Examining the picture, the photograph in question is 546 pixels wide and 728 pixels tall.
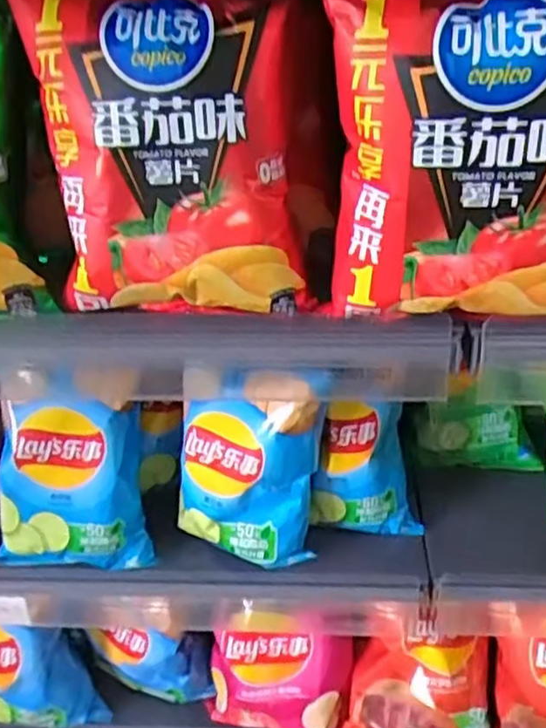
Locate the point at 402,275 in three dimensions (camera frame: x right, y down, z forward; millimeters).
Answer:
(69, -48, 375)

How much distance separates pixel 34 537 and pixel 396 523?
0.935 feet

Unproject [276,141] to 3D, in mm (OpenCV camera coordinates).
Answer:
(2, -115, 364)

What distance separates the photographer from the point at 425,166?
33.7 centimetres

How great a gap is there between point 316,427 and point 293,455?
2.6 centimetres

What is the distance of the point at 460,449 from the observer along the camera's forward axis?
0.63m

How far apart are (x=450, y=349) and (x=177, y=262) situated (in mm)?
166

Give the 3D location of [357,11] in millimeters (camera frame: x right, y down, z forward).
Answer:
(38, -159, 318)

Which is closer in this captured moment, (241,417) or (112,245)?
(112,245)

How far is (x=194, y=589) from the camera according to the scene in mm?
553

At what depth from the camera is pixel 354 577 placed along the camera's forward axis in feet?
1.77

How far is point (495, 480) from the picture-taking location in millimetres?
632

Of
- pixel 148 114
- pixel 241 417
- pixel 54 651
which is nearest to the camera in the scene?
pixel 148 114

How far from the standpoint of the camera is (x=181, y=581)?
55.1 centimetres

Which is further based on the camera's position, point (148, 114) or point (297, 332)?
point (297, 332)

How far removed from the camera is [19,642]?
60.5cm

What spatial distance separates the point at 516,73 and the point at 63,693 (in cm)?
62.4

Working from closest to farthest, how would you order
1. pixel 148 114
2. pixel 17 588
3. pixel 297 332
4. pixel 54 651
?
pixel 148 114, pixel 297 332, pixel 17 588, pixel 54 651

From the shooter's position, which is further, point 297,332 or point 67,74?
point 297,332

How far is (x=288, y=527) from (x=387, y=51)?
335 mm

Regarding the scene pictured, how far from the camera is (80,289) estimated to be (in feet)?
1.32

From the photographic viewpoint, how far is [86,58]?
34.3cm

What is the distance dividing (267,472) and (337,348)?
0.12 metres
